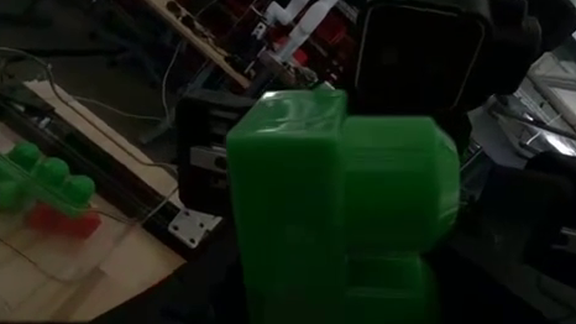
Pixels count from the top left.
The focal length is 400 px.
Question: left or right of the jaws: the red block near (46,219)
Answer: left

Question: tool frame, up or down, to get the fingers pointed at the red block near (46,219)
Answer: down

